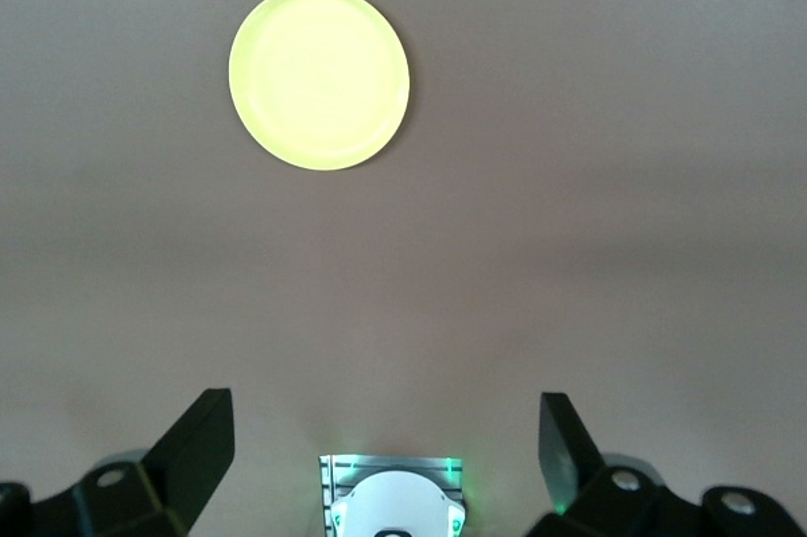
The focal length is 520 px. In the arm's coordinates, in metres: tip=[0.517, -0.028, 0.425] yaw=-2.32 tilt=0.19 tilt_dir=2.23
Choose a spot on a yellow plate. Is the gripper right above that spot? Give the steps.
Yellow plate: pixel (319, 82)
Spot straight below the gripper: (424, 154)
Offset right in the picture ~ -0.110 m
Offset up in the picture ~ 0.078 m
Picture right, in the arm's axes = (cos(yaw), sin(yaw)) = (cos(-2.32), sin(-2.32)) = (-0.681, -0.732)
Picture up, in the arm's axes = (-sin(yaw), cos(yaw)) = (0.732, -0.681)
Move = offset right * picture right + offset up * picture up = -0.110 * (-0.681, -0.732) + 0.078 * (0.732, -0.681) = (0.132, 0.027) m
Goal = tip + move = (0.517, -0.028) + (0.132, 0.027) = (0.649, -0.001) m
Distance to move = sqrt(0.132**2 + 0.027**2) = 0.135 m
Lined up (within 0.02 m)? 0.135 >= 0.02, so no
